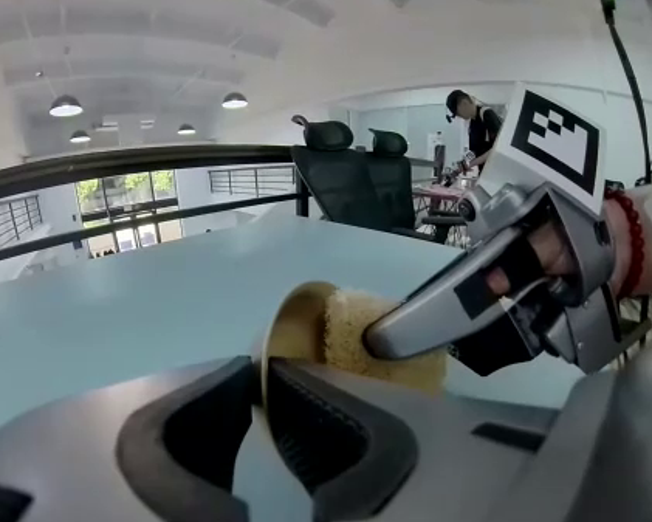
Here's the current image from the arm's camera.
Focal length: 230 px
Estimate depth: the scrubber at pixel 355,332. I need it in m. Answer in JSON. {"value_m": 0.146}
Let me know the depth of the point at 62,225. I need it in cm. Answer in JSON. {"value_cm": 358.5}
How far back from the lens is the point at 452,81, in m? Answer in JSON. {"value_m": 2.809}
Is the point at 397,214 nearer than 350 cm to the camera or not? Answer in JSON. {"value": true}
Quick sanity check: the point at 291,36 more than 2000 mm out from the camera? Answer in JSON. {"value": true}
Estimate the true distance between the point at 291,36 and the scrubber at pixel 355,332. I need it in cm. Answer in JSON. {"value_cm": 559.7}
